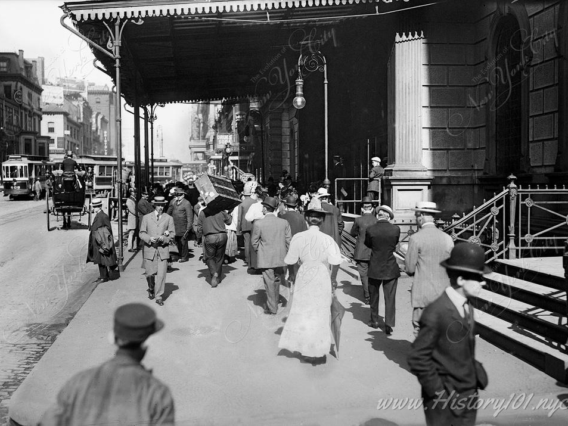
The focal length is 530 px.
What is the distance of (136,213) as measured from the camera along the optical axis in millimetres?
14465

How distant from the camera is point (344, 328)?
26.6 ft

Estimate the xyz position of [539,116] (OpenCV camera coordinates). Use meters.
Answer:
(5.38, -2.04, 11.23)

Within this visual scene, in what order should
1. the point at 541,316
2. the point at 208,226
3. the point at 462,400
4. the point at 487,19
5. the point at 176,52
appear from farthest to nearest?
the point at 176,52 > the point at 487,19 > the point at 208,226 > the point at 541,316 > the point at 462,400

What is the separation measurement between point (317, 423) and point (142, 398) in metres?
2.88

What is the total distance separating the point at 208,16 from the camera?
13690 millimetres

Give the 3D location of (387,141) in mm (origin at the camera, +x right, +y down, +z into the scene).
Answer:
(3004, -2071, 15407)

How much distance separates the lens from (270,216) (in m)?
8.85

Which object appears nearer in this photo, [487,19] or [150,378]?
[150,378]

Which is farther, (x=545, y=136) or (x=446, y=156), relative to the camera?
(x=446, y=156)

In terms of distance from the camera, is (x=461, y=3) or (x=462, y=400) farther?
(x=461, y=3)

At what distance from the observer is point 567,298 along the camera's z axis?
6075 mm

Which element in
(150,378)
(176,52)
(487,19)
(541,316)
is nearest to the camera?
(150,378)

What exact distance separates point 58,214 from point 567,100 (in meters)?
19.9

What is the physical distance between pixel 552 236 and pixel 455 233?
5.59 feet

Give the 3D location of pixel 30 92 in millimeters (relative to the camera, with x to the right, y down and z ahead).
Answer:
(-37874, -17959, 79207)

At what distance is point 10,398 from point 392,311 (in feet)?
16.4

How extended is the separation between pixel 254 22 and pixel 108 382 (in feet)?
43.4

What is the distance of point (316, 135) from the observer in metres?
25.4

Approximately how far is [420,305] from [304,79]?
813 inches

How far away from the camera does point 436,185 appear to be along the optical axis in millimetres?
13550

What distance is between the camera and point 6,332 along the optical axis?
8425 mm

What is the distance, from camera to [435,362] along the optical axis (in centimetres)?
346
